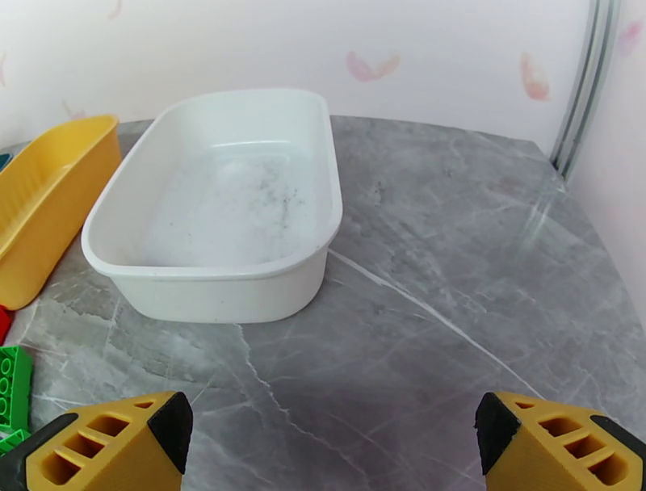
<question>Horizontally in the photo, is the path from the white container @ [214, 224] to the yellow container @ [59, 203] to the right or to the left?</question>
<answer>Left.</answer>
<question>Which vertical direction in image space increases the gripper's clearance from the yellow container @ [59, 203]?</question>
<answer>Down.</answer>
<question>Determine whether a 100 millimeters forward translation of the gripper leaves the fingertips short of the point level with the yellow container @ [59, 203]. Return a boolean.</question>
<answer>True</answer>
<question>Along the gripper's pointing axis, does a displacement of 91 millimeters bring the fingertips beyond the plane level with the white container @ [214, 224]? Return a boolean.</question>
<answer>False</answer>
